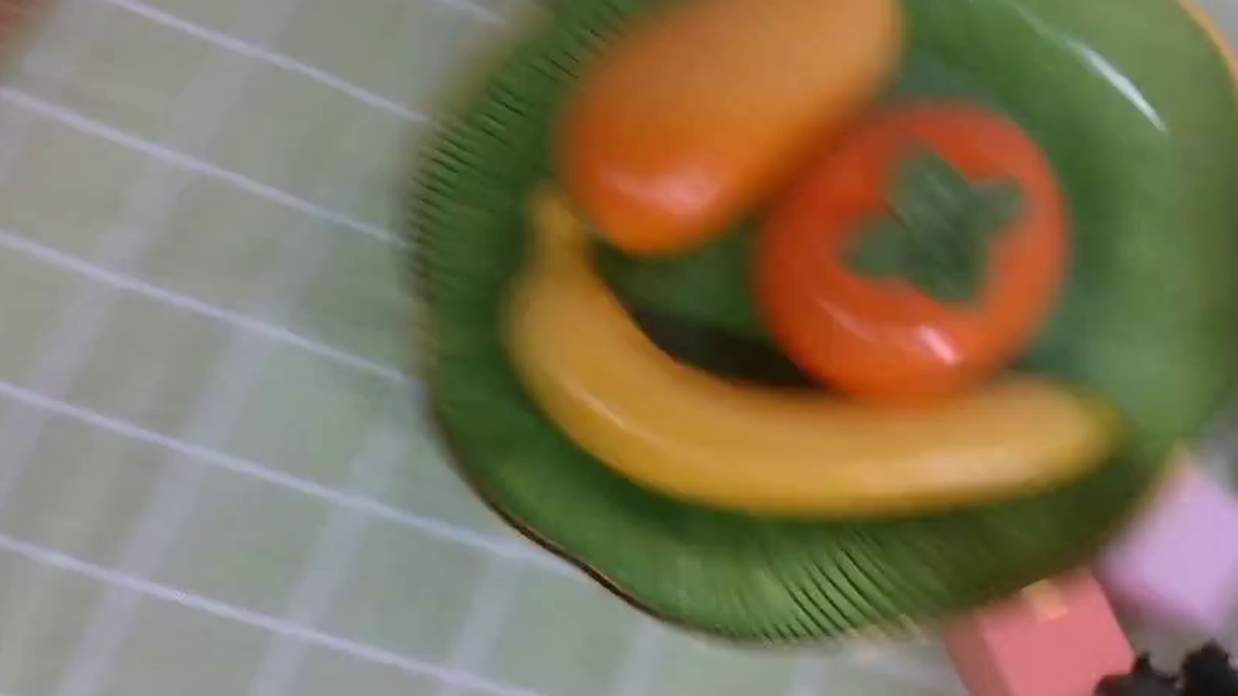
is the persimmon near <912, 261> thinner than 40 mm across Nope
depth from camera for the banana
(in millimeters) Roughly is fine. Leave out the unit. 329
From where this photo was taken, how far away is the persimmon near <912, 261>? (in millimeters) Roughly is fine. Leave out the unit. 317
